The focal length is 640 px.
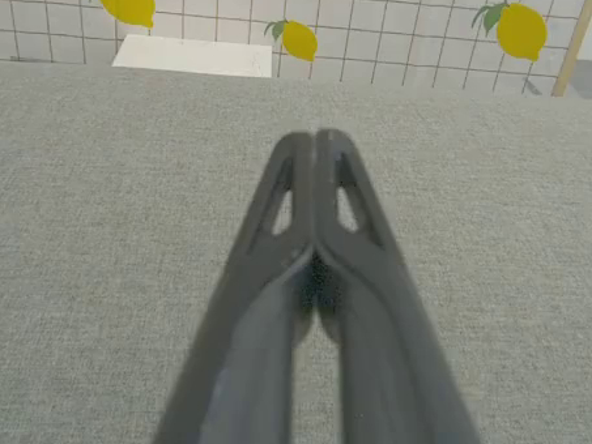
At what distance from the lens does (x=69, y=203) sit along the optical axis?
0.316m

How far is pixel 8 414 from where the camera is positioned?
0.774 ft

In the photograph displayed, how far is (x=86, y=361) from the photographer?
25.3 cm

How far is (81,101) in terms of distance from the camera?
39.4 cm

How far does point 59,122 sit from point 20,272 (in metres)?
0.123

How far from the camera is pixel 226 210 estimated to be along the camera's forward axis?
320 mm

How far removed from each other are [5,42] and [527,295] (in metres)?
0.880

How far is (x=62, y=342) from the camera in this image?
25.8cm

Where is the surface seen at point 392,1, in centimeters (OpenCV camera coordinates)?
(14.1, -32.0, 88.7)

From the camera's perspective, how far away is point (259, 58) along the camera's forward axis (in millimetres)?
909

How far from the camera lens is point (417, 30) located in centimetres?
91.9

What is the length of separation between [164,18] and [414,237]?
705 millimetres

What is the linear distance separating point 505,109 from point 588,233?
5.39 inches

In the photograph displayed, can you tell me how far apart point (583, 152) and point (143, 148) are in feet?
0.875

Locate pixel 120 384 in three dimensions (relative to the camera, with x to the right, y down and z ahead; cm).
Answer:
(-6.5, 5.9, 24.7)

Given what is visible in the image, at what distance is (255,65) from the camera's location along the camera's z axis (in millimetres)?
893

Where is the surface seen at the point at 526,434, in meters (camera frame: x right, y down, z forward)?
(0.082, 0.075, 0.244)
